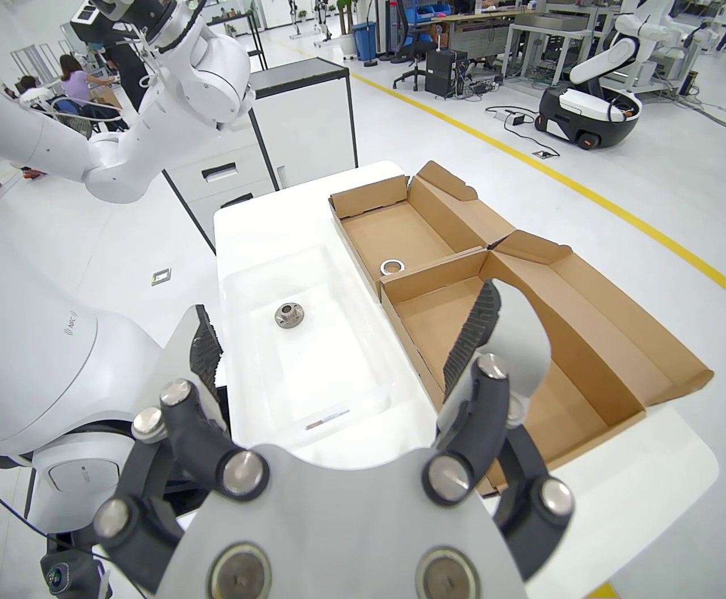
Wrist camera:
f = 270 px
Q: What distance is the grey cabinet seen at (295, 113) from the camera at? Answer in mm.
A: About 981 mm.
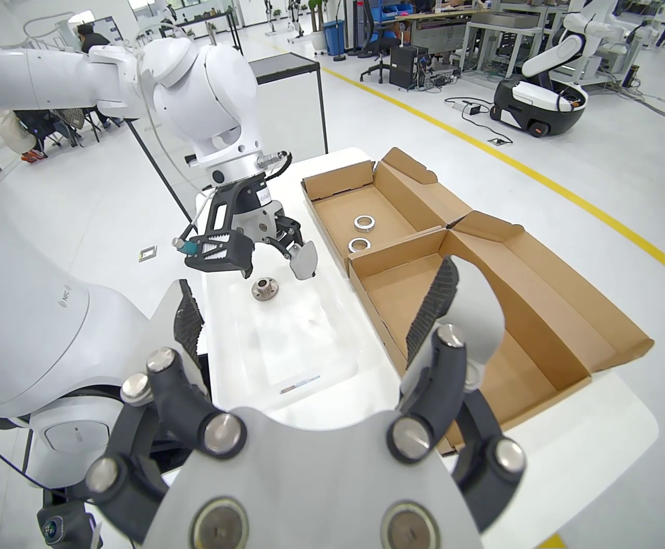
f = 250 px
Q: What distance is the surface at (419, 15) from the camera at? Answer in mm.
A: About 2984 mm.
